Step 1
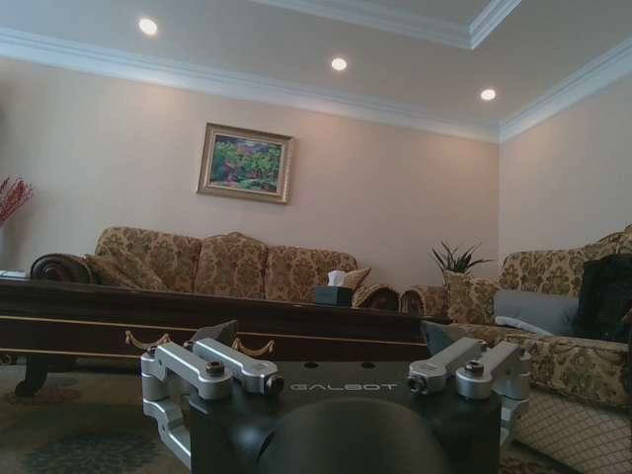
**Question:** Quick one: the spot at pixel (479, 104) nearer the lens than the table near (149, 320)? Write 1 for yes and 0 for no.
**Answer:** 0

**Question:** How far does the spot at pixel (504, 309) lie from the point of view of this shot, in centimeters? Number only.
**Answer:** 201

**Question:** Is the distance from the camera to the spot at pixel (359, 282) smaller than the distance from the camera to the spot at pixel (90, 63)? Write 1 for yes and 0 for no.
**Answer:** 1

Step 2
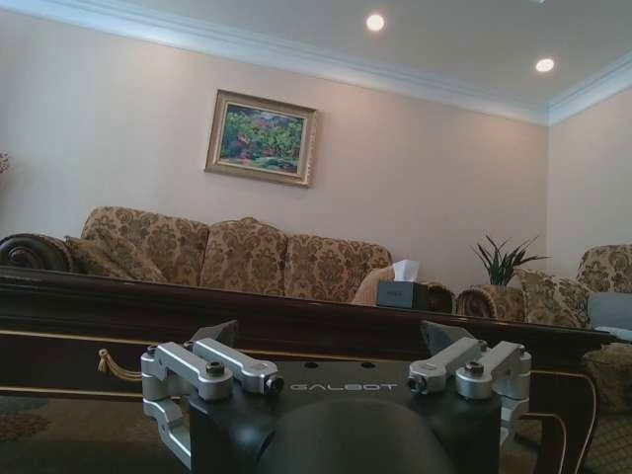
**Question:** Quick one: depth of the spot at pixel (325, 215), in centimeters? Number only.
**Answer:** 296

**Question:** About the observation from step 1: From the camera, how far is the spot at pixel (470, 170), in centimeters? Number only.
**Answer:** 389

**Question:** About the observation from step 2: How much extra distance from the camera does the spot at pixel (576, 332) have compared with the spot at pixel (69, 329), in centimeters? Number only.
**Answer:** 17

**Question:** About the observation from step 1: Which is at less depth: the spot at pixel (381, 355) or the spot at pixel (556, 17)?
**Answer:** spot at pixel (381, 355)

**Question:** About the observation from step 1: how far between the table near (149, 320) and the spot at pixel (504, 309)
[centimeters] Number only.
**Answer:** 172

